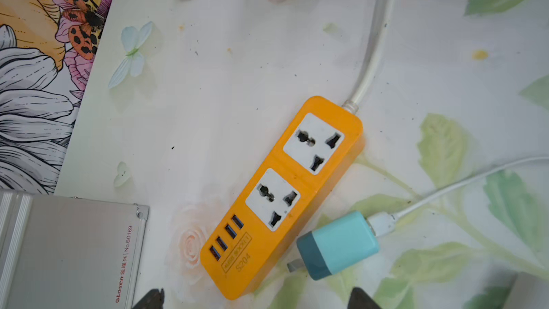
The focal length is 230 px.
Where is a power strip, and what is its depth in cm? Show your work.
Pixel: (320, 144)
Edges: (217, 285), (345, 109)
Size in pixels = √((345 − 217)² + (285 − 109)²) = 218 px
Real size ≈ 16.0 cm
Depth = focal length × real size ÷ size in pixels = 230 × 16.0 ÷ 218 = 16.9 cm
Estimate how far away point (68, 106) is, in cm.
43.4
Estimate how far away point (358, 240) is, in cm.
14.0
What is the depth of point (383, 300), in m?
0.16
